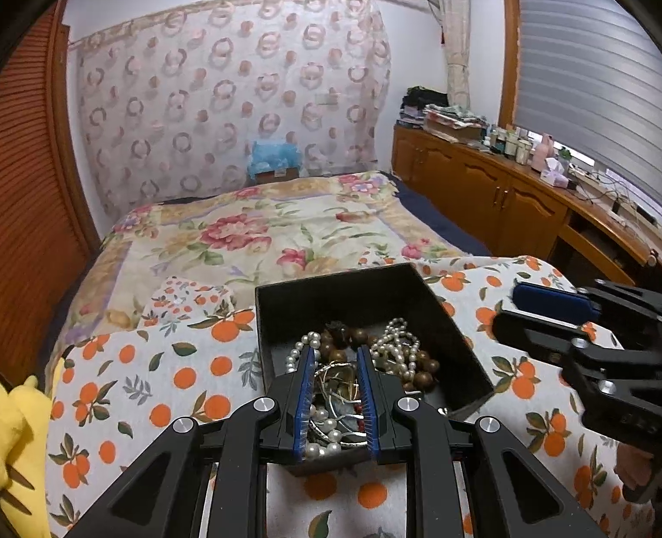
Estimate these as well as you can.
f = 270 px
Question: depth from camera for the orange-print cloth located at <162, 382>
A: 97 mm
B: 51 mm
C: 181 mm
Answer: C

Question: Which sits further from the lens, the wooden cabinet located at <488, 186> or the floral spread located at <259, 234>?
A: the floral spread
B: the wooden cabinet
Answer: B

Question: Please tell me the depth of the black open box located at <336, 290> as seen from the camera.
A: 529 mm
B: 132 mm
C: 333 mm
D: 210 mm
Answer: D

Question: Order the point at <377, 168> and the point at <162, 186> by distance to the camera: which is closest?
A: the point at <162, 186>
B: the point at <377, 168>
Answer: A

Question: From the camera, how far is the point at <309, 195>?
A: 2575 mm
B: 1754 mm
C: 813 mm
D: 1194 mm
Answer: D

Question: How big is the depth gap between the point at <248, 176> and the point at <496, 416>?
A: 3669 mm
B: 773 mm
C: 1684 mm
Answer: C

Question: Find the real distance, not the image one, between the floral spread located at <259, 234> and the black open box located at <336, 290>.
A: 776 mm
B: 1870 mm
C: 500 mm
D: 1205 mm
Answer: A

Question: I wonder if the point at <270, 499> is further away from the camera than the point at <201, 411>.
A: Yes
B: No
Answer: B

